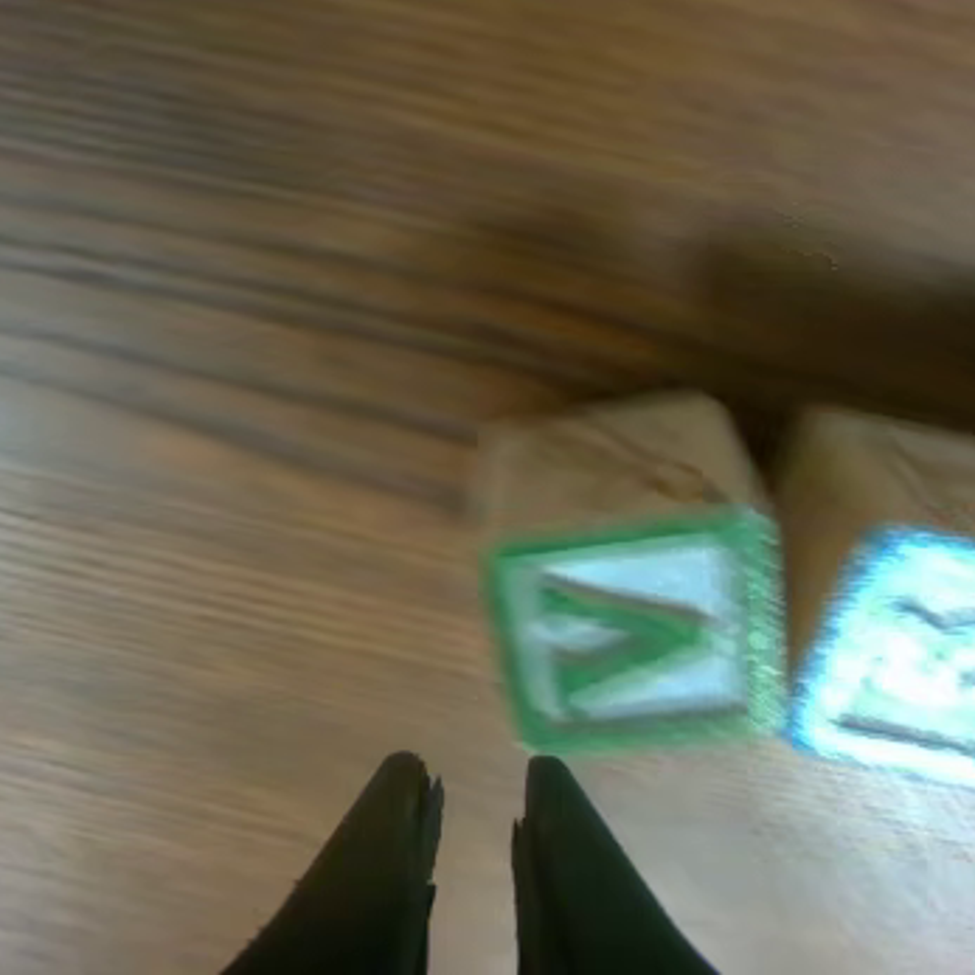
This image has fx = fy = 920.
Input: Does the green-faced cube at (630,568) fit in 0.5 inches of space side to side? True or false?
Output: False
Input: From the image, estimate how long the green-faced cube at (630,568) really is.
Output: Around 1.6 inches
